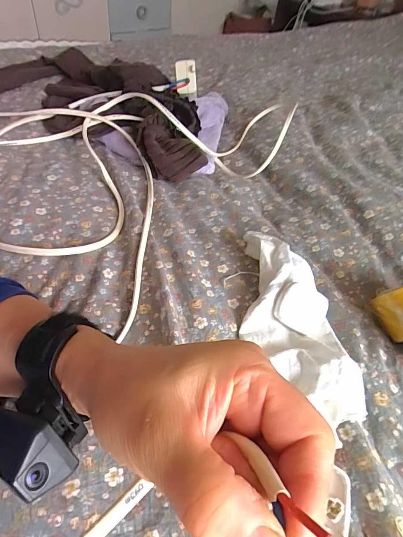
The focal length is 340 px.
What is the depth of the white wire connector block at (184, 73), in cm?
58.4
